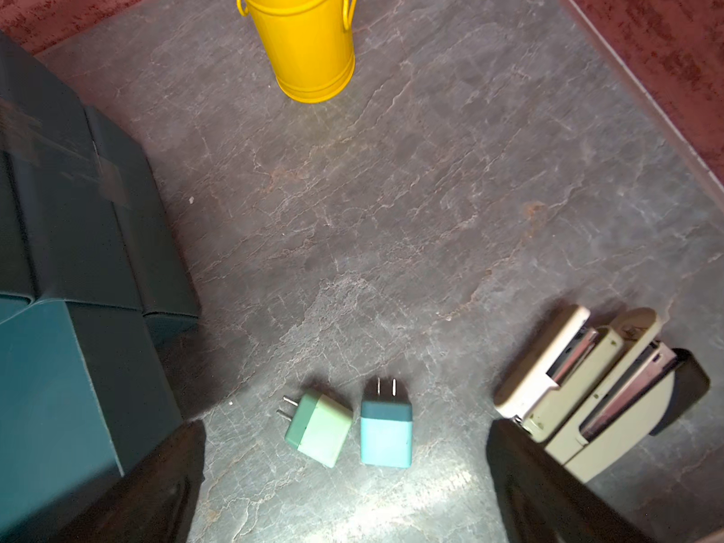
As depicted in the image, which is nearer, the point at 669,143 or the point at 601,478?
the point at 601,478

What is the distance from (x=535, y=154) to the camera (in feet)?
1.017

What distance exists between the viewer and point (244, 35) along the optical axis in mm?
356

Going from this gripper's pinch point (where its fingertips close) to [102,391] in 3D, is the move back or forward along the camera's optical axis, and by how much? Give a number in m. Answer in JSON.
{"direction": "forward", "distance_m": 0.058}

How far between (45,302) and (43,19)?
0.472 metres

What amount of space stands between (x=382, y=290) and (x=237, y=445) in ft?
0.614

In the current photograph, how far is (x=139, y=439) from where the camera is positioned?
0.162 meters

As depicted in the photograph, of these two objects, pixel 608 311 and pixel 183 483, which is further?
pixel 608 311

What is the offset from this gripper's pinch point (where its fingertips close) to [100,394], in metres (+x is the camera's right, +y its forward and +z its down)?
(-0.132, 0.056, 0.011)

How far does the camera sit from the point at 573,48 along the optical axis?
1.081 feet

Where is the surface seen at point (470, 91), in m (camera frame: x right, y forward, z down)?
(0.113, 0.326, -0.177)

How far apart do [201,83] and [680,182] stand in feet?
1.650

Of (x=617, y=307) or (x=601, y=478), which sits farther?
(x=617, y=307)

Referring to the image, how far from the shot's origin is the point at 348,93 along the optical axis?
1.093 ft

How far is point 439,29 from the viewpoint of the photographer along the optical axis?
1.125 ft

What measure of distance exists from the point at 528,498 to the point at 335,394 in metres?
0.212

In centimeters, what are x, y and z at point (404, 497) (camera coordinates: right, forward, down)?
(3.4, 25.9, 17.6)

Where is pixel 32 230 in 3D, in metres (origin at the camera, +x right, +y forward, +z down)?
(-0.180, 0.153, -0.021)

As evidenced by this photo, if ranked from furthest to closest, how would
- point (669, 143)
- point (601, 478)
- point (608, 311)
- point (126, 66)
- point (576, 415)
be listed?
point (126, 66) → point (669, 143) → point (608, 311) → point (601, 478) → point (576, 415)

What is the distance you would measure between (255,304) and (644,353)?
12.87 inches

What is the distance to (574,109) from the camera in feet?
1.040

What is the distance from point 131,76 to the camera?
0.355 meters

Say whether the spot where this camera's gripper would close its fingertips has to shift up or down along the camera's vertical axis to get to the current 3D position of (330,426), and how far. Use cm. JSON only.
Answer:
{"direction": "down", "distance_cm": 6.8}

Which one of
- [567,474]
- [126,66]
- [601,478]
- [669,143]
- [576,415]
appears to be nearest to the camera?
[567,474]

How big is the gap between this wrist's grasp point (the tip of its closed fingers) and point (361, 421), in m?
0.164

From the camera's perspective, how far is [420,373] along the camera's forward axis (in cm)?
27.6

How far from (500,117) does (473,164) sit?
56 mm
